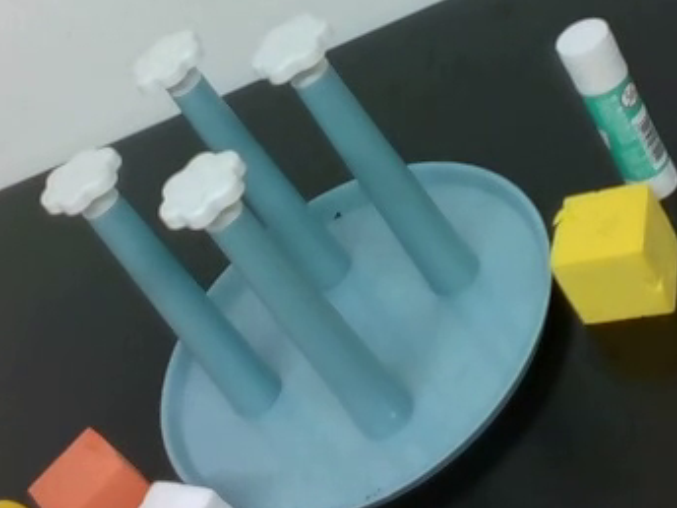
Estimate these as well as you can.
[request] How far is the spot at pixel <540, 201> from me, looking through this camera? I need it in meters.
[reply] approx. 0.453 m
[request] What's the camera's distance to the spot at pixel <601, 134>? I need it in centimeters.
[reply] approx. 41.8 cm
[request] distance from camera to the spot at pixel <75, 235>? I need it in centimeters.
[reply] approx. 60.3 cm
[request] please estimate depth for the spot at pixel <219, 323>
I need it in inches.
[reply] approx. 17.0 in
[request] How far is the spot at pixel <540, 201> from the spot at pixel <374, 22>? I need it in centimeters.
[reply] approx. 18.9 cm
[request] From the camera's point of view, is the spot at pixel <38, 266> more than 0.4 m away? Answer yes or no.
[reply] yes
